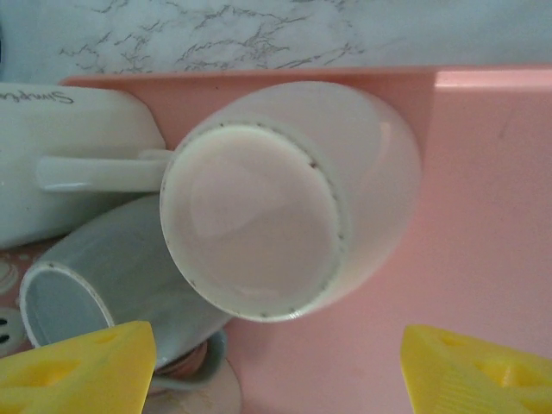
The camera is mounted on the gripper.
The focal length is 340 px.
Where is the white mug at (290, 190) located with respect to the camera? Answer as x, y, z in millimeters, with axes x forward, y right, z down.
77, 3, -4
